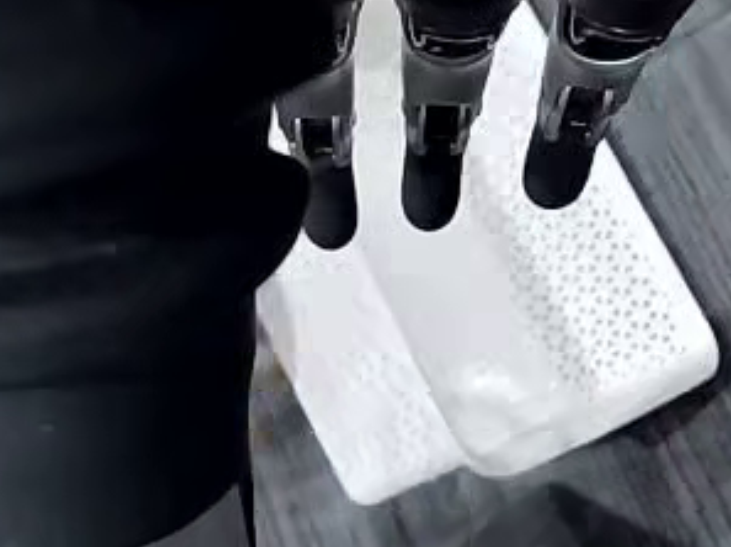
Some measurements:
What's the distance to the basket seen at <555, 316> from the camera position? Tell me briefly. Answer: Estimated at 21 inches.
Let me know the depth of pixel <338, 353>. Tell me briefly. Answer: Maybe 17 inches.
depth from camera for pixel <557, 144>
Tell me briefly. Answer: The camera is 6 inches from pixel <557, 144>.
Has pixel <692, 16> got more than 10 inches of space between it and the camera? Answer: yes
